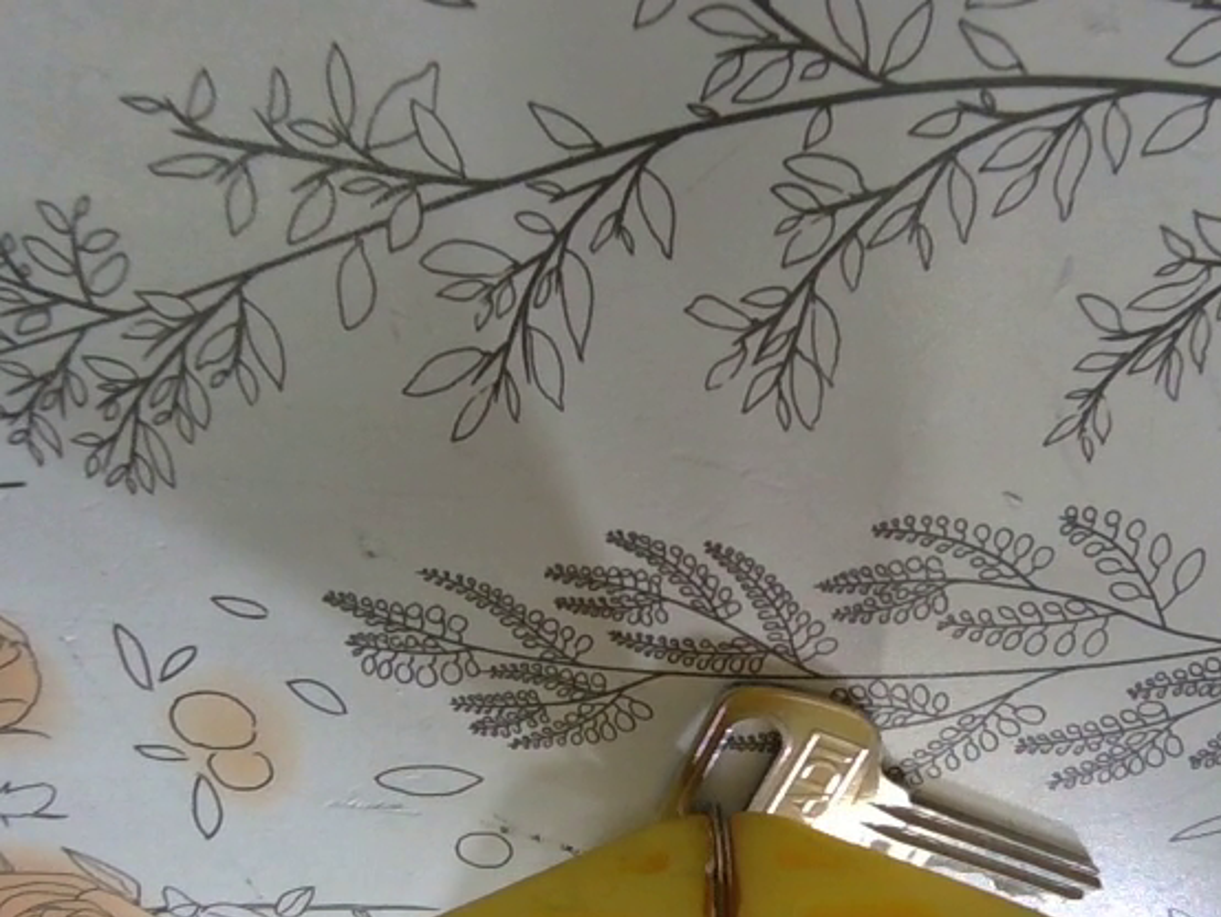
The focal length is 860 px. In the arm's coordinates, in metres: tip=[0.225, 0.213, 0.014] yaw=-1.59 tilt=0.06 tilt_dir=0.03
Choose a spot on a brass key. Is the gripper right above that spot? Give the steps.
Brass key: pixel (882, 794)
Spot straight below the gripper: (722, 827)
Gap right in the picture ≈ 0.018 m
Gap up in the picture ≈ 0.005 m
Picture right, in the arm's axes = (cos(yaw), sin(yaw)) = (cos(-1.59), sin(-1.59)) = (-0.019, -1.000)
Picture up, in the arm's axes = (-sin(yaw), cos(yaw)) = (1.000, -0.019)
Move = gap right * picture right + gap up * picture up = 0.018 * (-0.019, -1.000) + 0.005 * (1.000, -0.019) = (0.005, -0.018) m
Target = tip + move = (0.225, 0.213) + (0.005, -0.018) = (0.230, 0.195) m
Distance to move = sqrt(0.005^2 + (-0.018)^2) = 0.019 m
Lined up (within 0.02 m)? 0.019 < 0.02, so yes
